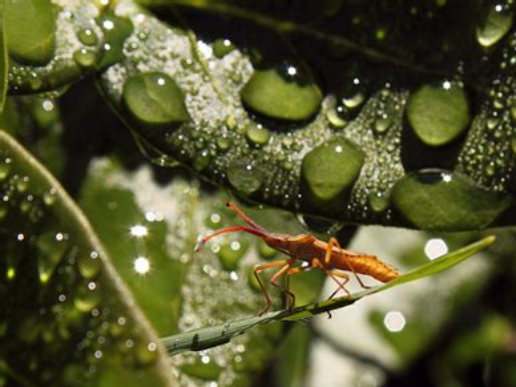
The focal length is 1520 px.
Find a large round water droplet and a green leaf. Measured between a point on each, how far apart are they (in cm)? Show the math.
Large round water droplet: pixel (446, 201), depth ≈ 8.8 cm
Green leaf: pixel (309, 309), depth ≈ 8.3 cm
Gap in the image plane ≈ 1.0 cm
Depth gap = 8.8 - 8.3 = 0.5 cm
Straight-line distance = √(gap in the image plane² + depth gap²) = √(1.0² + 0.5²) = 1.1 cm
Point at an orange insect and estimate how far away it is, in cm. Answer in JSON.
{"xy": [309, 256], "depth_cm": 8.9}
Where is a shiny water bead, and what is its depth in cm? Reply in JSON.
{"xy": [282, 93], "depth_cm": 9.1}
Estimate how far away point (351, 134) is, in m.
0.090
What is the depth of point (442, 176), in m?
0.089
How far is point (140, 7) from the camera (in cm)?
9.2
